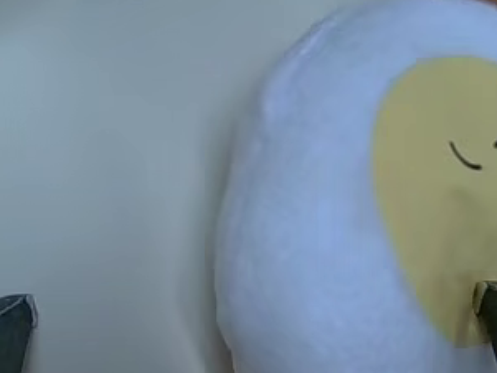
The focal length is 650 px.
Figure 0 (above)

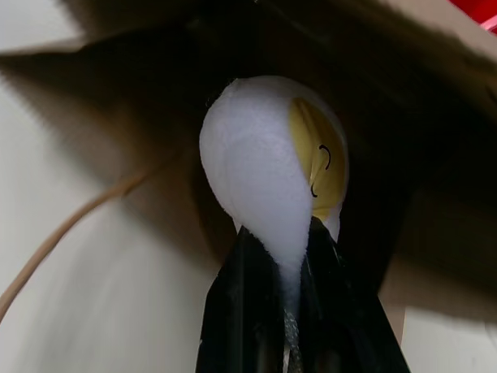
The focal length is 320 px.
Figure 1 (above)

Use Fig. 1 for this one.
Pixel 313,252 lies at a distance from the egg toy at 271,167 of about 2.0 centimeters.
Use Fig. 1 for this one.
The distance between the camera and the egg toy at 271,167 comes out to 6.8 centimeters.
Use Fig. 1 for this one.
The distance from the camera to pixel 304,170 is 7.3 centimeters.
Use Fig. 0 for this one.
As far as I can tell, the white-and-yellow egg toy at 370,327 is 9.5 centimeters from the camera.
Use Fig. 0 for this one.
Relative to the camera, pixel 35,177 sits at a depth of 11.2 centimeters.
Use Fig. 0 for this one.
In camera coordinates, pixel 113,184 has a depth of 11.9 centimeters.
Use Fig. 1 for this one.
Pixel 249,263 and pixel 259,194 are 1.4 centimeters apart.
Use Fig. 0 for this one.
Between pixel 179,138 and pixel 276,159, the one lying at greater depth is pixel 179,138.
